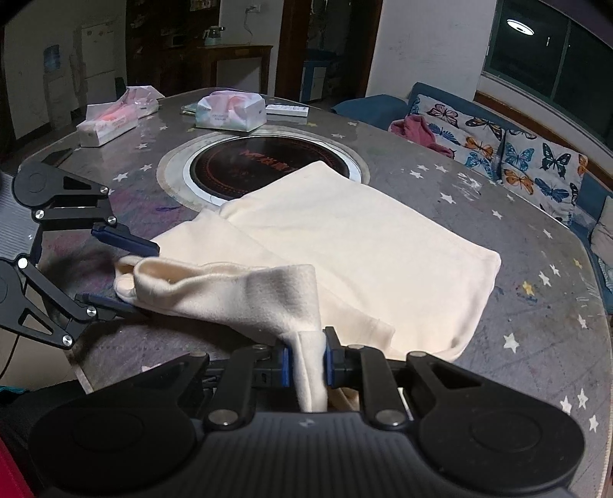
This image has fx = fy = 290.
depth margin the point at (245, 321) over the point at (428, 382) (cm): 7.2
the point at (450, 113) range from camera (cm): 144.1
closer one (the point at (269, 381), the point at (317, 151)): point at (269, 381)
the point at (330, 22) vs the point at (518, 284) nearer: point at (518, 284)
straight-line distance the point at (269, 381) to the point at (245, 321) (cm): 5.3
